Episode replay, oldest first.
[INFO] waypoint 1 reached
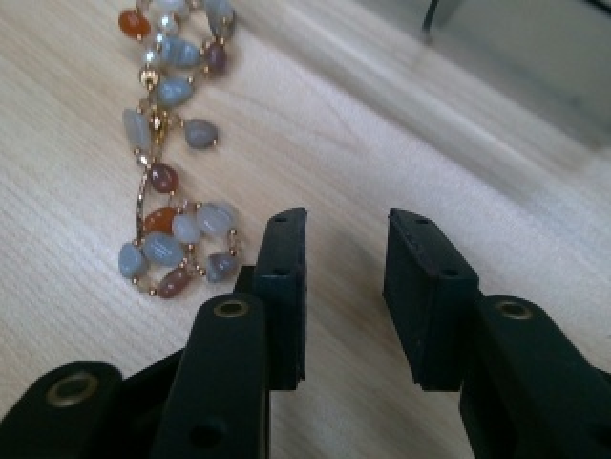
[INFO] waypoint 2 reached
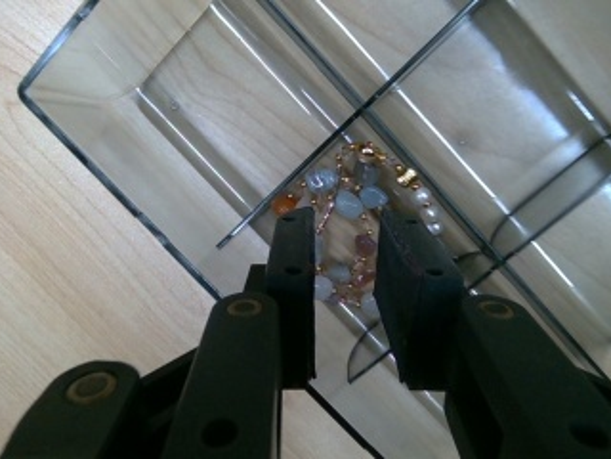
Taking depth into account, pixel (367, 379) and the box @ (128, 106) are 13.3cm apart.
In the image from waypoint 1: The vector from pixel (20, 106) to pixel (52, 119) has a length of 1.2cm.
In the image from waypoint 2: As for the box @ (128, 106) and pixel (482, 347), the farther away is the box @ (128, 106).
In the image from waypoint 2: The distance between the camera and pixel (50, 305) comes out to 16.6cm.
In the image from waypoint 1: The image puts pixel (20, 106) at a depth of 13.1cm.
